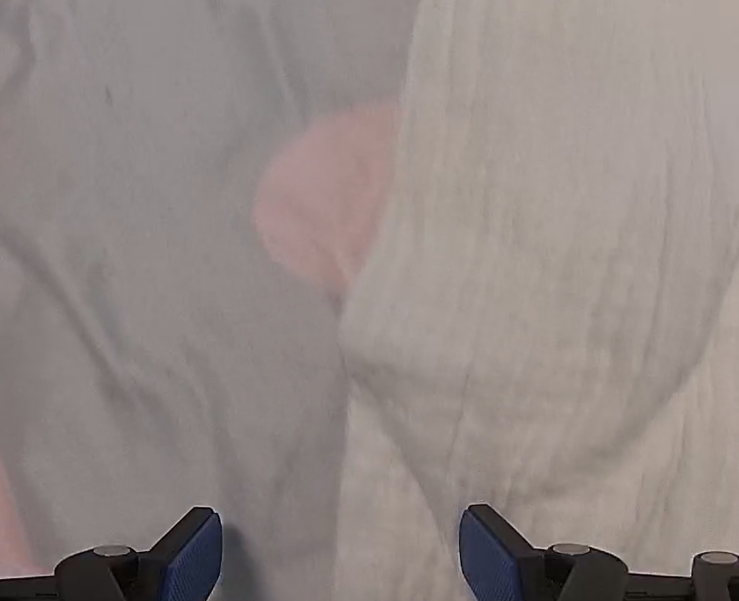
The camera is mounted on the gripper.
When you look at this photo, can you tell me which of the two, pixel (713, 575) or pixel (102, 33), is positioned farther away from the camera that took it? Pixel (102, 33) is further.
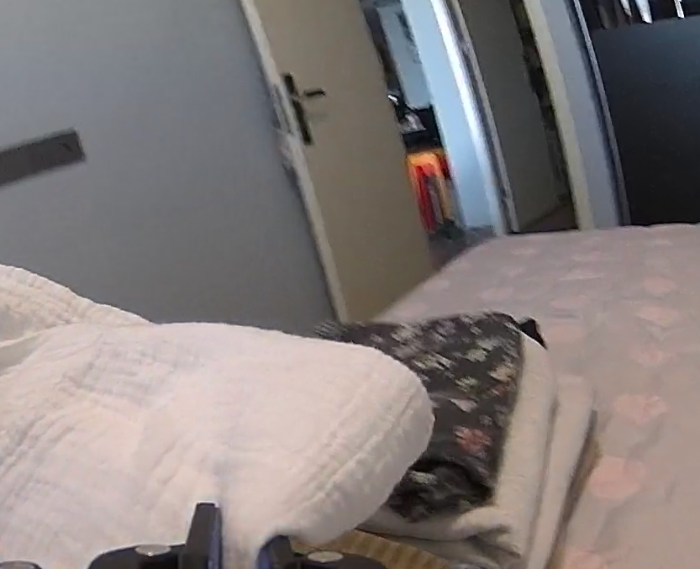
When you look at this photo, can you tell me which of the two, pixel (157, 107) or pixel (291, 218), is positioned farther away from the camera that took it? Pixel (291, 218) is further.
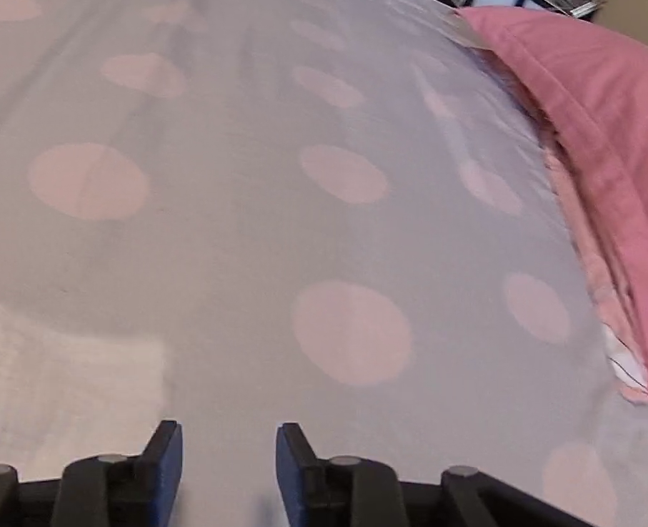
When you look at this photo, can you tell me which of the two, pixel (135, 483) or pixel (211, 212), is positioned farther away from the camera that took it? Pixel (211, 212) is further.
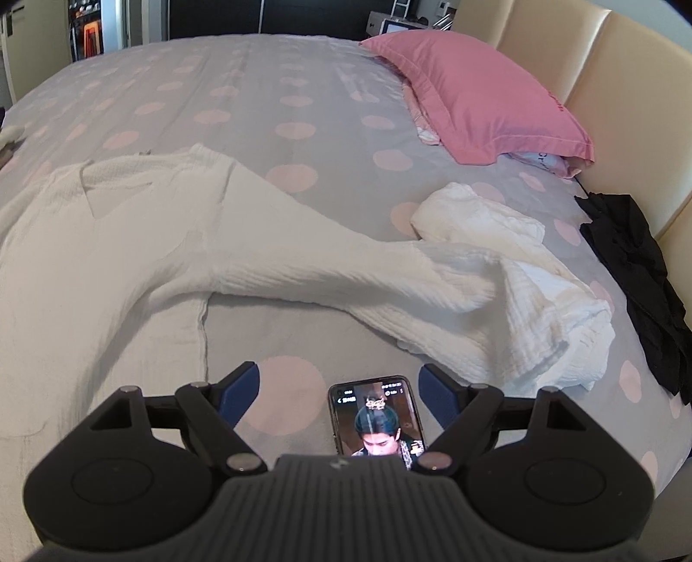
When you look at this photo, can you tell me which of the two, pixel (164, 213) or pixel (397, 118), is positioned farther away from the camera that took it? Pixel (397, 118) is further.
